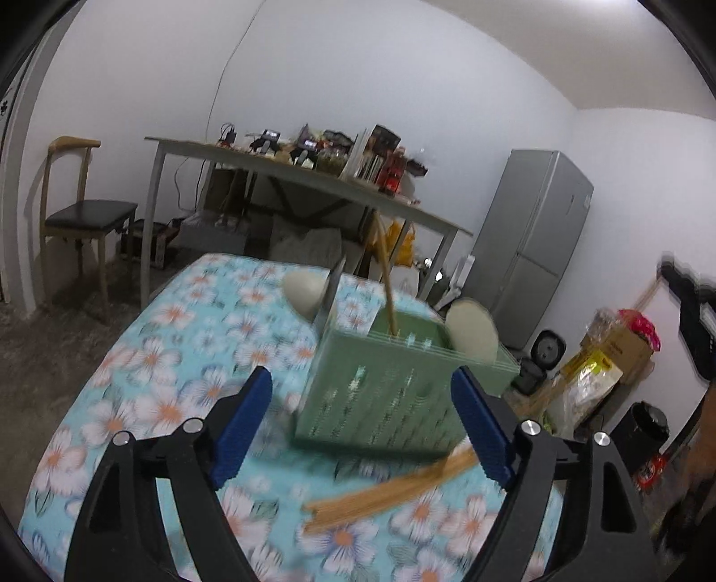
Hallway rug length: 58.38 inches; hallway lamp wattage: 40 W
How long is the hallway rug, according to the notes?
58.38 inches

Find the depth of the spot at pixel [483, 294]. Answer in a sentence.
The camera sees the spot at pixel [483, 294] at a depth of 6.4ft.

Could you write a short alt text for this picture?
A robot gripper's view of a green basket holding utensils on a floral-covered table in a white-walled room.

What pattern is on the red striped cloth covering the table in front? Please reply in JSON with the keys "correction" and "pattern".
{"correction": "The cloth is light blue, not red and striped", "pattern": "flowers"}

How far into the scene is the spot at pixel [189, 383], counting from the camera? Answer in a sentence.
Along the camera's viewing axis, the spot at pixel [189, 383] is 0.8ft out.

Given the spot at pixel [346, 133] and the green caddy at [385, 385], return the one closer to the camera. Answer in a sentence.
Between the spot at pixel [346, 133] and the green caddy at [385, 385], the one closer to the camera is the green caddy at [385, 385].

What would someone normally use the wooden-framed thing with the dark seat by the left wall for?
Sitting on

